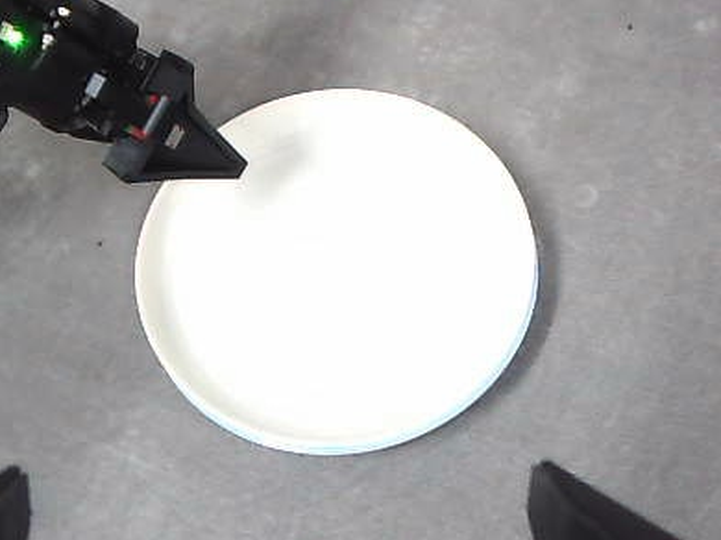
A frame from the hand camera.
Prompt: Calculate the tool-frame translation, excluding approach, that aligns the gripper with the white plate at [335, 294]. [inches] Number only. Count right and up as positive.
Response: (1.2, -3.5)

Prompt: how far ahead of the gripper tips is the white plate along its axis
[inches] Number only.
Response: 12.1

